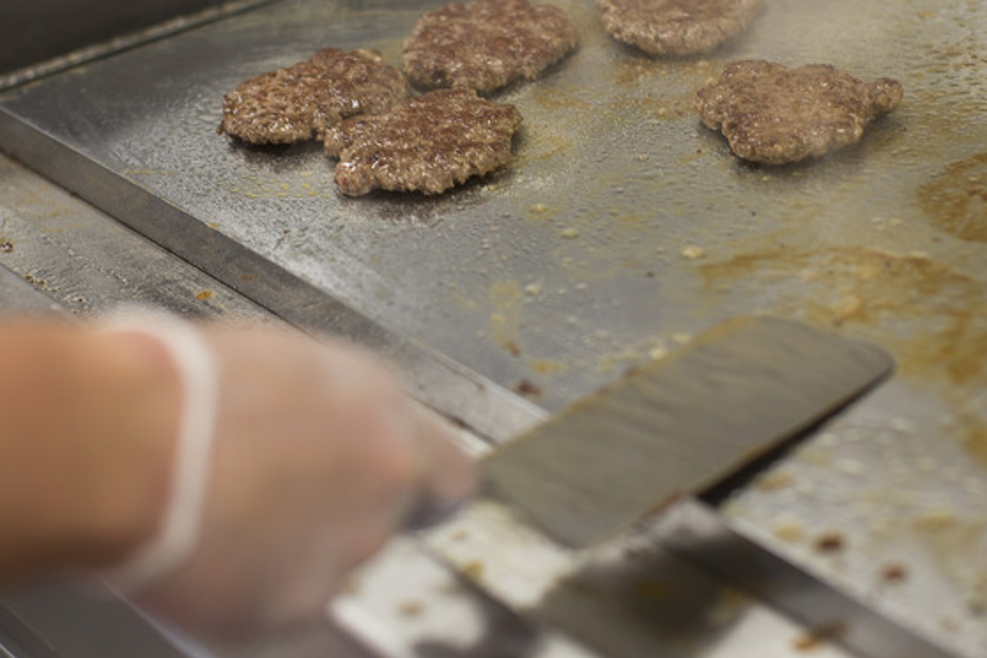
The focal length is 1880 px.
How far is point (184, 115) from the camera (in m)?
1.071
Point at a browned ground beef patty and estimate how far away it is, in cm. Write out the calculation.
Location: (423, 144)
Edge pixels: (326, 153), (520, 122)
Size in pixels = sqrt((520 - 326)**2 + (153 - 122)**2) = 196 px
Physical size ~ 10.3 cm
Distance = focal length * physical size / size in pixels = 1880 * 10.3 / 196 = 98.8 cm
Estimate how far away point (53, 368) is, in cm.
59.5
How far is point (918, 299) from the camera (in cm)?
85.8
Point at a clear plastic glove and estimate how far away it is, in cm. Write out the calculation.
Location: (299, 482)
Edge pixels: (200, 630), (377, 365)
Size in pixels = sqrt((377 - 200)**2 + (630 - 365)**2) = 319 px
Physical size ~ 10.8 cm
Distance = focal length * physical size / size in pixels = 1880 * 10.8 / 319 = 63.6 cm
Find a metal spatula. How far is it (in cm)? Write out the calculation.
Location: (678, 427)
Edge pixels: (501, 501), (872, 345)
Size in pixels = sqrt((872 - 501)**2 + (501 - 345)**2) = 402 px
Physical size ~ 16.0 cm
Distance = focal length * physical size / size in pixels = 1880 * 16.0 / 402 = 74.8 cm
